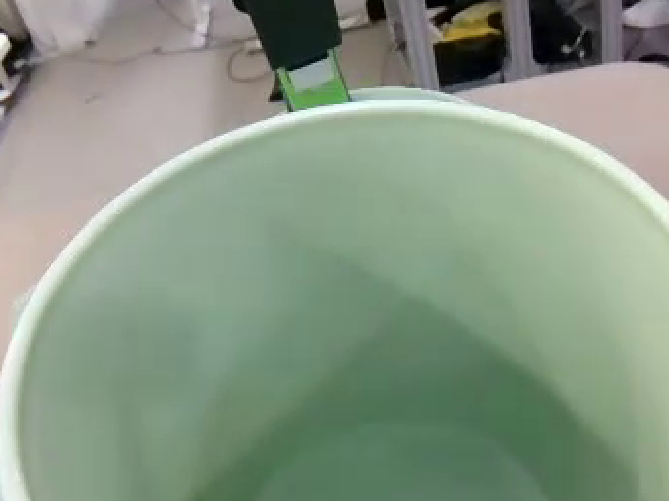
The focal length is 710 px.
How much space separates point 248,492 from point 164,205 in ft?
0.217

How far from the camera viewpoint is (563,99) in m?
0.481

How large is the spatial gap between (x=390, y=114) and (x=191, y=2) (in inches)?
127.10

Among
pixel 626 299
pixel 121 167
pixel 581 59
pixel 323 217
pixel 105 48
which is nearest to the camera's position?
pixel 626 299

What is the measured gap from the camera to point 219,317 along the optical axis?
0.130 meters

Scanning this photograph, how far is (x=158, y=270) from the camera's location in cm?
11.9

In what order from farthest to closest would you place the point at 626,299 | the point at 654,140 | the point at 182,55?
the point at 182,55, the point at 654,140, the point at 626,299

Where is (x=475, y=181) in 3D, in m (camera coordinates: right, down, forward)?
(0.024, -0.012, 0.119)

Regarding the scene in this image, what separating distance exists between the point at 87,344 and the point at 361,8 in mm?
2891

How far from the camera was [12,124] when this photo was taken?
2.899m

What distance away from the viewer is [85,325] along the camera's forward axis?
10.7cm

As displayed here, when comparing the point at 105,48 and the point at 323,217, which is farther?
the point at 105,48

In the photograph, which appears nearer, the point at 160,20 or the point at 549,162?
the point at 549,162

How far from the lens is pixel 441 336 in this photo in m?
0.139

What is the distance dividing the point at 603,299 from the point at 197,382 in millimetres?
74

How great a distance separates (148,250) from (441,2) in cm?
232.7

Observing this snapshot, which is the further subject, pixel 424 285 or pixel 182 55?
pixel 182 55

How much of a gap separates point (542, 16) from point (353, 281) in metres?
2.041

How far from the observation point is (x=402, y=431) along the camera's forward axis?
0.154 m

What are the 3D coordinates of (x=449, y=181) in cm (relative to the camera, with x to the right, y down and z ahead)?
(2.0, -1.2, 12.1)

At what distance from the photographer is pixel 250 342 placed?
136 mm

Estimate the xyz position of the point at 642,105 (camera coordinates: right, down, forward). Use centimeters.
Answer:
(21.2, -10.5, 45.9)

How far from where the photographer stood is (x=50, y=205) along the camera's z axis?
7.540 feet
